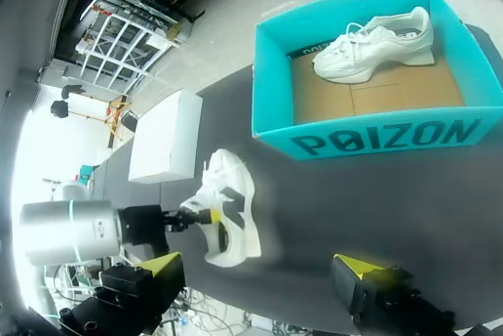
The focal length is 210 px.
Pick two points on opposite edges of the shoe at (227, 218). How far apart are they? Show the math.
Physical span ≈ 23.7 cm
Opposite edges: (204, 167), (246, 257)
Span in the image = √((246 − 204)² + (257 − 167)²) = 99 px
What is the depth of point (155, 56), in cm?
300.8
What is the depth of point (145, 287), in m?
0.068
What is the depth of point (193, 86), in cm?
223.0
